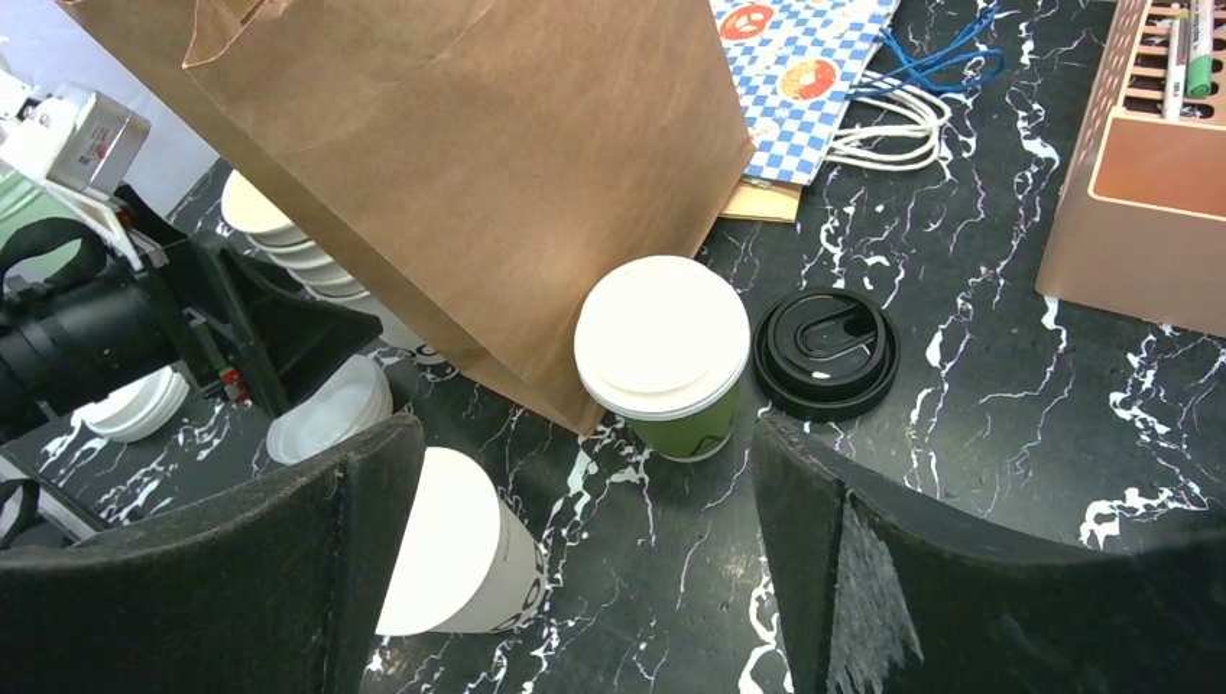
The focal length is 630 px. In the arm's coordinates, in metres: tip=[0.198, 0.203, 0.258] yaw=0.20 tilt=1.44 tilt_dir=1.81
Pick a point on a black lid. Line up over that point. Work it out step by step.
Black lid: at (823, 333)
Spot straight below the gripper: (712, 609)
Gap right in the image ≈ 0.087 m
Gap up in the image ≈ 0.153 m
Image right, in the arm's axes = (cos(yaw), sin(yaw)) = (cos(0.20), sin(0.20)) = (0.980, 0.199)
Image up, in the arm's axes = (-sin(yaw), cos(yaw)) = (-0.199, 0.980)
Move = gap right × image right + gap up × image up = 0.087 × (0.980, 0.199) + 0.153 × (-0.199, 0.980) = (0.055, 0.167) m
Goal = tip + move = (0.198, 0.203) + (0.055, 0.167) = (0.253, 0.370) m
Distance to move = √(0.055² + 0.167²) = 0.176 m
Lined up before the move (within 0.02 m)? 0.176 ≥ 0.02, so no
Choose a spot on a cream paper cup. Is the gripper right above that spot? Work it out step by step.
Cream paper cup: at (466, 589)
Spot straight below the gripper: (712, 609)
Gap right in the image ≈ -0.096 m
Gap up in the image ≈ -0.004 m
Image right, in the arm's axes = (cos(yaw), sin(yaw)) = (cos(0.20), sin(0.20)) = (0.980, 0.199)
Image up, in the arm's axes = (-sin(yaw), cos(yaw)) = (-0.199, 0.980)
Move = gap right × image right + gap up × image up = -0.096 × (0.980, 0.199) + (-0.004) × (-0.199, 0.980) = (-0.093, -0.023) m
Goal = tip + move = (0.198, 0.203) + (-0.093, -0.023) = (0.105, 0.180) m
Distance to move = √((-0.093)² + (-0.023)²) = 0.096 m
Lined up (within 0.02 m)? 0.096 ≥ 0.02, so no
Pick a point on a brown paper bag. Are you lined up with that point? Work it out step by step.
Brown paper bag: at (496, 143)
Spot straight below the gripper: (712, 609)
Gap right in the image ≈ -0.046 m
Gap up in the image ≈ 0.144 m
Image right, in the arm's axes = (cos(yaw), sin(yaw)) = (cos(0.20), sin(0.20)) = (0.980, 0.199)
Image up, in the arm's axes = (-sin(yaw), cos(yaw)) = (-0.199, 0.980)
Move = gap right × image right + gap up × image up = -0.046 × (0.980, 0.199) + 0.144 × (-0.199, 0.980) = (-0.074, 0.132) m
Goal = tip + move = (0.198, 0.203) + (-0.074, 0.132) = (0.124, 0.335) m
Distance to move = √((-0.074)² + 0.132²) = 0.151 m
Lined up (within 0.02 m)? 0.151 ≥ 0.02, so no
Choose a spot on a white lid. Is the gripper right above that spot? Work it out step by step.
White lid: at (448, 545)
Spot straight below the gripper: (712, 609)
Gap right in the image ≈ -0.106 m
Gap up in the image ≈ 0.015 m
Image right, in the arm's axes = (cos(yaw), sin(yaw)) = (cos(0.20), sin(0.20)) = (0.980, 0.199)
Image up, in the arm's axes = (-sin(yaw), cos(yaw)) = (-0.199, 0.980)
Move = gap right × image right + gap up × image up = -0.106 × (0.980, 0.199) + 0.015 × (-0.199, 0.980) = (-0.107, -0.006) m
Goal = tip + move = (0.198, 0.203) + (-0.107, -0.006) = (0.091, 0.197) m
Distance to move = √((-0.107)² + (-0.006)²) = 0.107 m
Lined up (within 0.02 m)? 0.107 ≥ 0.02, so no
